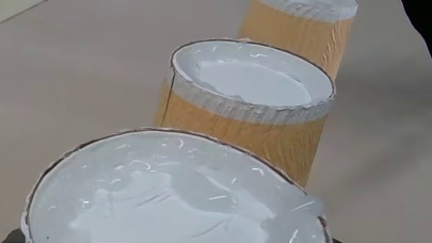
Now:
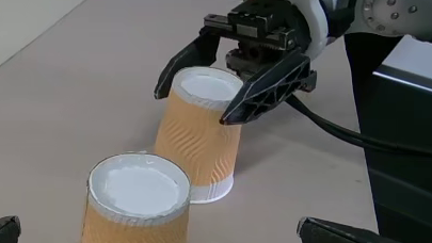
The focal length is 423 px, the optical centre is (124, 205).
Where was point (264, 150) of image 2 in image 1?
[344, 110]
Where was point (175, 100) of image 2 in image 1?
[258, 11]
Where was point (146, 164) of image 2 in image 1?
[252, 55]
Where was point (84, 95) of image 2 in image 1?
[120, 45]
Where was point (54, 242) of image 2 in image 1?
hidden
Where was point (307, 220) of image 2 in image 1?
on the gripper
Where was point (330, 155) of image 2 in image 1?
[425, 119]
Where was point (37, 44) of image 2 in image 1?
out of view
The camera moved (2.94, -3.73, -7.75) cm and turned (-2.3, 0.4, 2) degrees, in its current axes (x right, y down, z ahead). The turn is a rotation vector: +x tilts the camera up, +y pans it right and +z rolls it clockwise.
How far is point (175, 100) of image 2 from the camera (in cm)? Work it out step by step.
Match in image 1: (258, 11)
Lens distortion: small
Corrected for the turn = (258, 11) rotated by (2.3, -0.4, -2) degrees = (250, -14)
Shift in y = -14 - 100 = -114 px
Pixels from centre = -14 - 205 = -219 px
Depth = (focal length × move down - pixels from centre × move ahead) / shift = (423 × (-3.73) - (-219) × (-7.75)) / (-114) = (-1577.79 - 1697.25) / (-114) = -3275.04 / (-114) = 28.7 cm
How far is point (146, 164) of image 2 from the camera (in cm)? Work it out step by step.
Match in image 1: (252, 55)
Lens distortion: small
Corrected for the turn = (252, 55) rotated by (2.3, -0.4, -2) degrees = (245, 32)
Shift in y = 32 - 164 = -132 px
Pixels from centre = 32 - 205 = -173 px
Depth = (focal length × move down - pixels from centre × move ahead) / shift = (423 × (-3.73) - (-173) × (-7.75)) / (-132) = (-1577.79 - 1340.75) / (-132) = -2918.54 / (-132) = 22.1 cm
